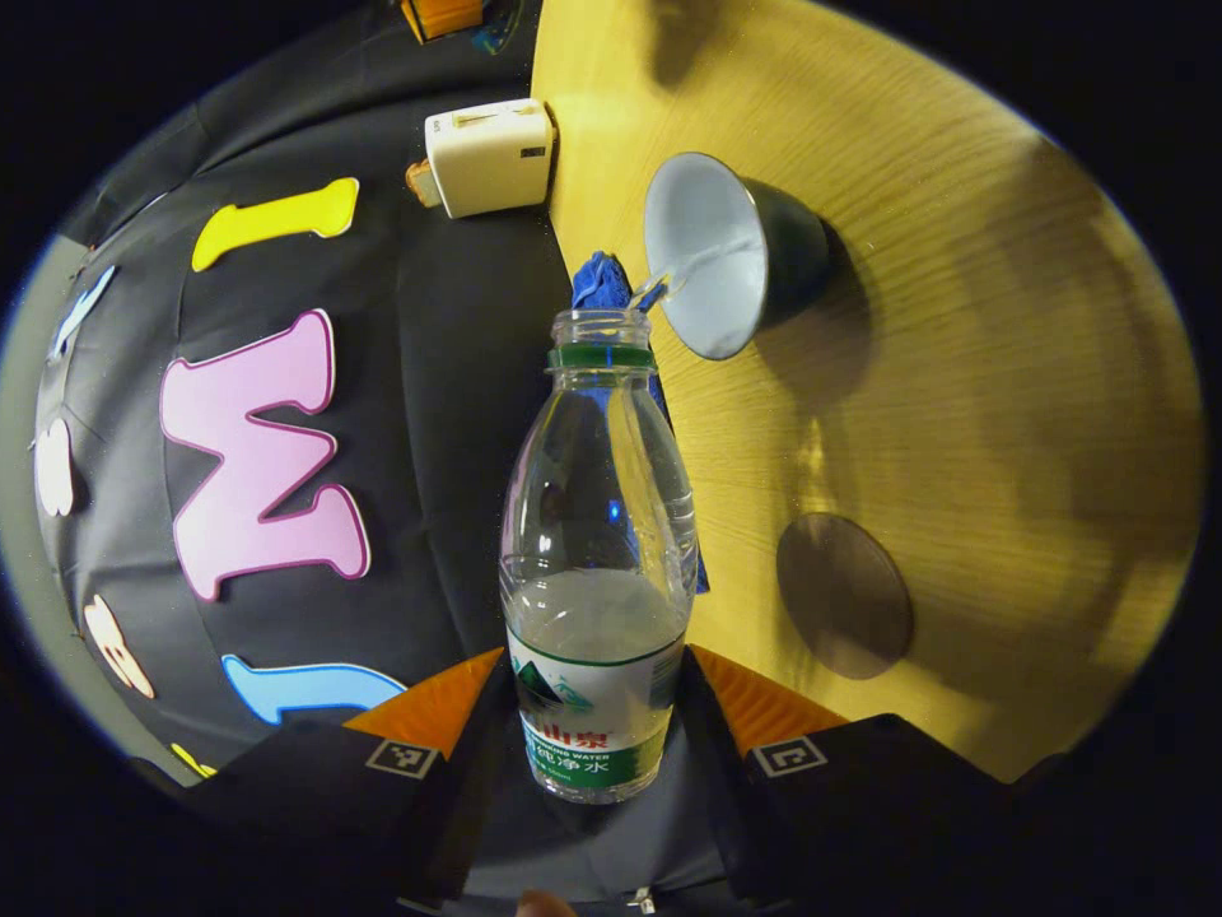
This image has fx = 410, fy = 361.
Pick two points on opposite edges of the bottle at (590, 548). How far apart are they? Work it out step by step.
Real size ≈ 5.3 cm
Opposite edges: (501, 557), (696, 539)
Size in pixels = √((696 − 501)² + (557 − 539)²) = 196 px
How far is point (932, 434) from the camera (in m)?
0.09
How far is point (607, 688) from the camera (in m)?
0.10
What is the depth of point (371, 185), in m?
0.47
